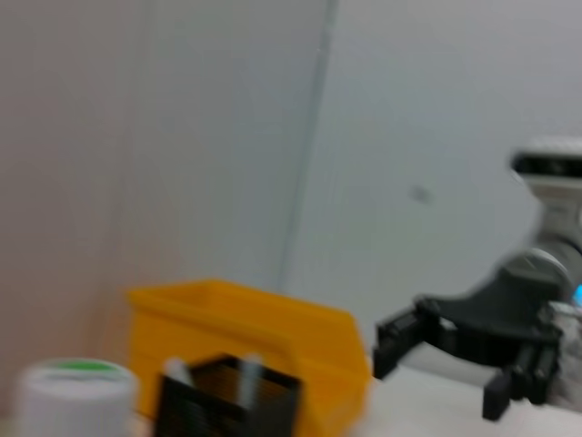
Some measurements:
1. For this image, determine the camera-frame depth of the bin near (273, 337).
Its depth is about 460 millimetres.
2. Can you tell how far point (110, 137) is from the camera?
540 millimetres.
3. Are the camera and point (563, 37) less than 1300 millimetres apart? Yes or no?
yes
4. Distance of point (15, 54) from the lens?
That's 443 millimetres.
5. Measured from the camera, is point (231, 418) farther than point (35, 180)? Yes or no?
no
